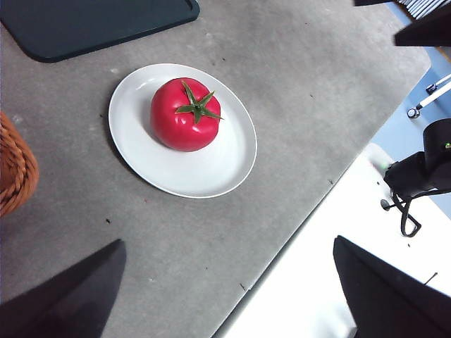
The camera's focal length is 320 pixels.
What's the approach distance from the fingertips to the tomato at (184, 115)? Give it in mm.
246 millimeters
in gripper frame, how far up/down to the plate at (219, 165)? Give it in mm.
down: 67 millimeters
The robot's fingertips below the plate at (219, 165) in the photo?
yes
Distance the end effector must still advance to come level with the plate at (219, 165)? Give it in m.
0.278 meters
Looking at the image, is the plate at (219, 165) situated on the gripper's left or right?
left
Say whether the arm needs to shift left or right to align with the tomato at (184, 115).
left
